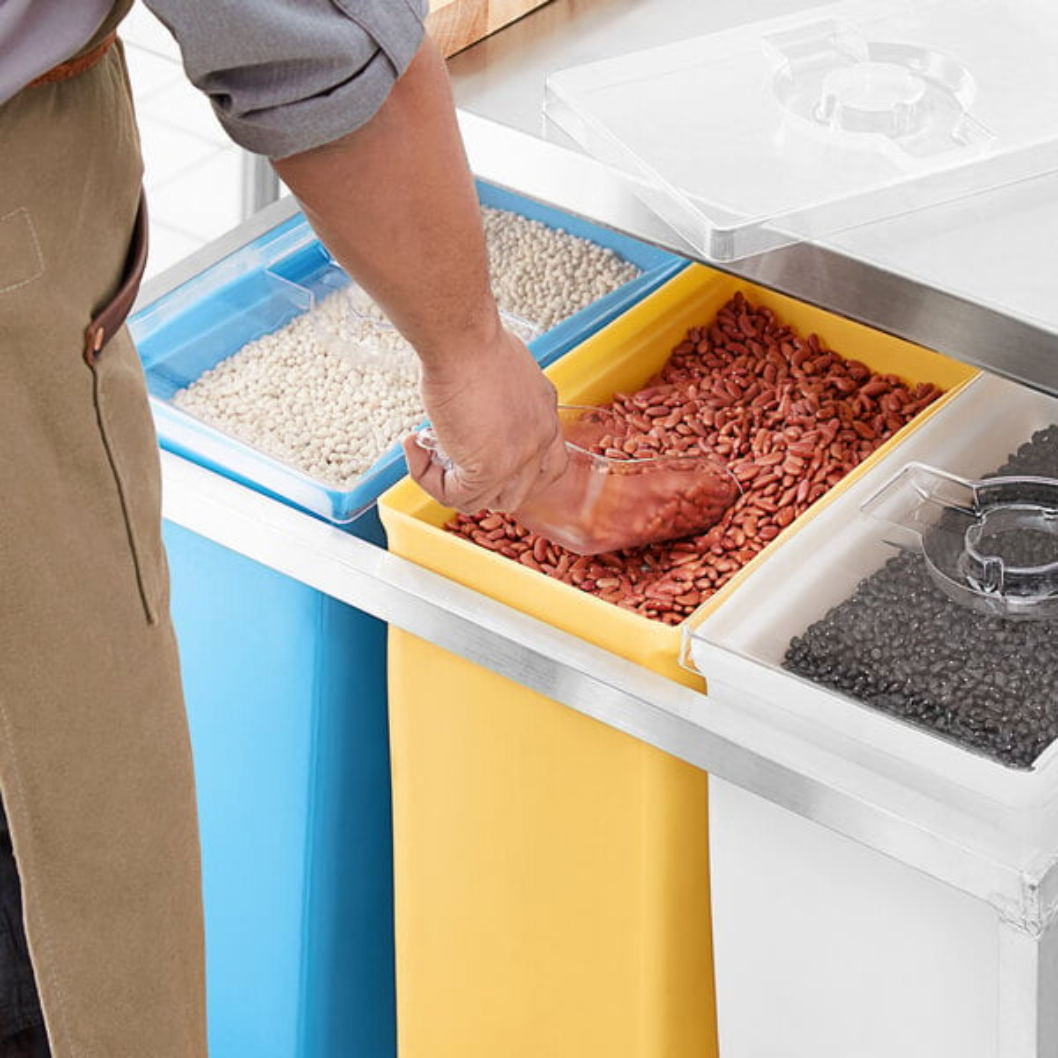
**Question:** Planning a pinch grasp on the blue ingredient bin at column 288, row 295: how wide is it?
**Answer:** About 0.26 meters

**Question:** Give your best guess for how wide the plastic container at column 596, row 387 is.
**Answer:** About 0.24 meters

**Question:** Need depth of the blue ingredient bin at column 288, row 295 from the camera.
**Answer:** About 2.52 meters

**Question:** What distance is the plastic container at column 596, row 387 from the camera at?
**Answer:** About 2.38 meters

**Question:** What distance separates the plastic container at column 596, row 387 from the blue ingredient bin at column 288, row 295?
**Answer:** About 0.32 meters

